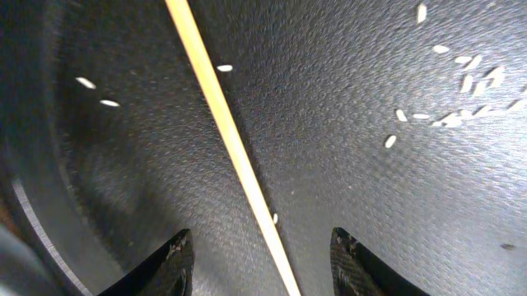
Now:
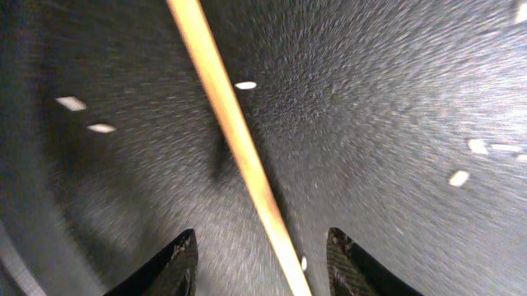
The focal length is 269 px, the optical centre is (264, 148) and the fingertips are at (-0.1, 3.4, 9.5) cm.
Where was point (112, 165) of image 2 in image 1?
[116, 135]
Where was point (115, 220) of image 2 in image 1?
[118, 183]
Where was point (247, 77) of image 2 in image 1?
[226, 62]
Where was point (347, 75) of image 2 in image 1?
[301, 60]
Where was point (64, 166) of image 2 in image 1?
[76, 136]
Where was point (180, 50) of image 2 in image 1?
[175, 40]
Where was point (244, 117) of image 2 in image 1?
[224, 94]
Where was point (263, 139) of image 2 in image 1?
[239, 111]
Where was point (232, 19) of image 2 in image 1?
[213, 16]
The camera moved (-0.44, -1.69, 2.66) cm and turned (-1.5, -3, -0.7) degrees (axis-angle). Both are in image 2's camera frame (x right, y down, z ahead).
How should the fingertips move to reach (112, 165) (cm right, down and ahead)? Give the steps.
In image 1: (116, 135)
Lens distortion: small
With the camera's turn undone = (116, 135) rotated by (1.5, 3, 0.7) degrees = (134, 127)
Disparity in y = 127 - 165 = -38 px
Pixels from centre = 127 - 148 = -21 px
Depth = (focal length × move down - pixels from centre × move ahead) / disparity = (269 × (-1.69) - (-21) × 2.66) / (-38) = (-454.61 - (-55.86)) / (-38) = -398.75 / (-38) = 10.5 cm
Right of the camera = (x - centre x) × depth / focal length = (112 - 264) × 10.5 / 269 = -5.9 cm
Down from the camera = (y - centre y) × depth / focal length = (165 - 148) × 10.5 / 269 = 0.7 cm
From the fingertips = (right, down, depth) - fingertips = (-5.9, 0.7, 10.5) - (-0.1, 3.4, 9.5) = (-5.8, -2.7, 1.0) cm
If I closed now, would that point be between the fingertips? no
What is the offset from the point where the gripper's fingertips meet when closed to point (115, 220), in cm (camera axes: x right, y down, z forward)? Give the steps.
In image 1: (118, 183)
Lens distortion: small
With the camera's turn undone = (118, 183) rotated by (1.5, 3, 0.7) degrees = (136, 173)
Disparity in y = 173 - 220 = -47 px
Pixels from centre = 173 - 148 = 25 px
Depth = (focal length × move down - pixels from centre × move ahead) / disparity = (269 × (-1.69) - 25 × 2.66) / (-47) = (-454.61 - 66.5) / (-47) = -521.11 / (-47) = 11.1 cm
Right of the camera = (x - centre x) × depth / focal length = (115 - 264) × 11.1 / 269 = -6.1 cm
Down from the camera = (y - centre y) × depth / focal length = (220 - 148) × 11.1 / 269 = 3.0 cm
From the fingertips = (right, down, depth) - fingertips = (-6.1, 3.0, 11.1) - (-0.1, 3.4, 9.5) = (-6.0, -0.4, 1.6) cm
If I closed now, would that point be between the fingertips? no
